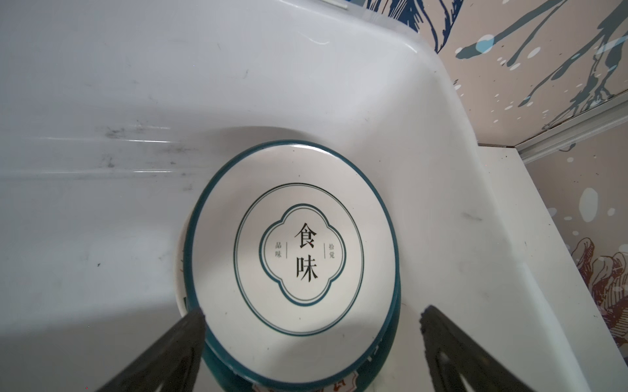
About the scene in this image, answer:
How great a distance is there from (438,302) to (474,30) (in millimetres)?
260

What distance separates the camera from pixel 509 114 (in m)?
0.405

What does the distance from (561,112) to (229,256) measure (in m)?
0.639

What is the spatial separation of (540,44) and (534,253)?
32.4 cm

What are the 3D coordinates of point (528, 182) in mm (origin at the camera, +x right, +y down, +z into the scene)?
(466, -17, 475)

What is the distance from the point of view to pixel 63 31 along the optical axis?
12.8 cm

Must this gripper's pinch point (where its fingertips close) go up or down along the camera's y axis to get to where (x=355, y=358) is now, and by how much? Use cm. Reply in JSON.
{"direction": "down", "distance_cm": 6.6}

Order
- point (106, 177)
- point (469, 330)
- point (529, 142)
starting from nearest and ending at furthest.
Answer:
point (469, 330) → point (106, 177) → point (529, 142)

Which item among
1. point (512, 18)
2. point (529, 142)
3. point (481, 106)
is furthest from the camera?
point (529, 142)

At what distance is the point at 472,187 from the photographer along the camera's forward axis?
15.6 centimetres

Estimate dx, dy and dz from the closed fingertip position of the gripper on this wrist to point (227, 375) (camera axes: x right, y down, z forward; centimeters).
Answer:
(-5.2, 5.6, 4.2)

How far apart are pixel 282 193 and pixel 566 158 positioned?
0.656 meters

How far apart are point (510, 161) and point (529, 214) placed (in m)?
0.112

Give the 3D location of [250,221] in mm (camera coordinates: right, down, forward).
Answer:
(-51, 23, 178)

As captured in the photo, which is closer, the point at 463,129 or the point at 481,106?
the point at 463,129

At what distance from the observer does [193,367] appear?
0.086 meters

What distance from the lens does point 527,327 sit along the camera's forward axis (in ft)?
0.423

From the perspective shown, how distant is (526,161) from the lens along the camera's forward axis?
21.29 inches

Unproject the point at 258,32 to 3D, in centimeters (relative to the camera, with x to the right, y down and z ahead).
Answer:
(-3.7, -10.1, 15.0)

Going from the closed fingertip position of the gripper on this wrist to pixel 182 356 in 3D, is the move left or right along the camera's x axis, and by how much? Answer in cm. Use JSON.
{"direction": "left", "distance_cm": 4.6}

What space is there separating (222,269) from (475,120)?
468 millimetres

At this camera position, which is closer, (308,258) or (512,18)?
(308,258)

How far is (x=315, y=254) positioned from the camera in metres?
0.193

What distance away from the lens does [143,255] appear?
18.2cm

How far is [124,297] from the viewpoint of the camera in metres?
0.169

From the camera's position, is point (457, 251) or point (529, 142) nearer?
point (457, 251)

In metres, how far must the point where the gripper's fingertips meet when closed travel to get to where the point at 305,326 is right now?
0.082
